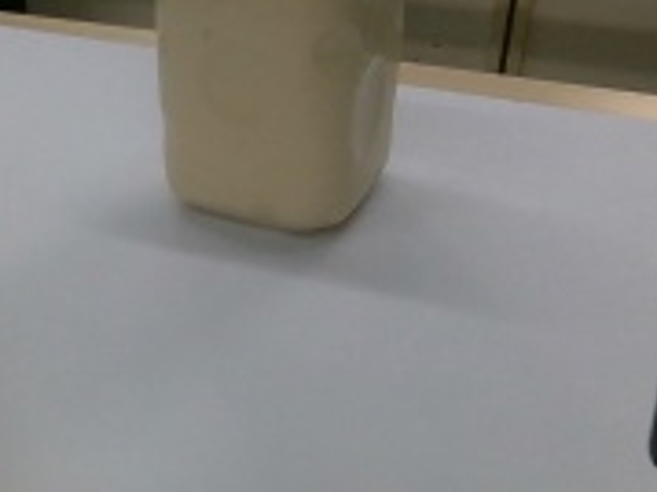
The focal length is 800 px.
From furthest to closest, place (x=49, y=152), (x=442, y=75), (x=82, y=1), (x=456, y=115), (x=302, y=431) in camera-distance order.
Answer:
(x=82, y=1)
(x=442, y=75)
(x=456, y=115)
(x=49, y=152)
(x=302, y=431)

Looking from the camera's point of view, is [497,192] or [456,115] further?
[456,115]

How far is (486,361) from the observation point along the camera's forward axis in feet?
0.865

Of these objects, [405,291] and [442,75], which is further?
[442,75]

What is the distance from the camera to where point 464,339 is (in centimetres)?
27.3

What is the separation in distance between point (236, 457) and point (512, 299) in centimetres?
12.3

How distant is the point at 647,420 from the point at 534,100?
30.3 centimetres

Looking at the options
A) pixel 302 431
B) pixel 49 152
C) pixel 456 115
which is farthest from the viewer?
pixel 456 115

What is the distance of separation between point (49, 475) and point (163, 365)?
54mm

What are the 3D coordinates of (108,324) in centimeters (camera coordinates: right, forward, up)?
(-7.6, 26.7, -2.7)

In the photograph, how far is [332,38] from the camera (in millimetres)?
277

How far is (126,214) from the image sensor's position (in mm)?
333

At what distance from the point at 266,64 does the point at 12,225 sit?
0.128 m

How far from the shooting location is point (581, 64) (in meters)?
1.528

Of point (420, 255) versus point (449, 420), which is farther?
point (420, 255)

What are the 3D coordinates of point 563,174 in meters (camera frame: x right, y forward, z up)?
(0.104, 0.386, 0.032)

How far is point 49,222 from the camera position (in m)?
0.323

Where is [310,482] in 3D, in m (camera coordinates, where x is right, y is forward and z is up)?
(-0.006, 0.215, -0.063)

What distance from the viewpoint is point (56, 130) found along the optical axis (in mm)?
405

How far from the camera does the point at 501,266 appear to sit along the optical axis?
0.314 m

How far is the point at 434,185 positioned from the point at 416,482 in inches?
6.95

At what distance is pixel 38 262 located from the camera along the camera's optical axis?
29.7 centimetres

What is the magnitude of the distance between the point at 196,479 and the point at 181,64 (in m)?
0.157
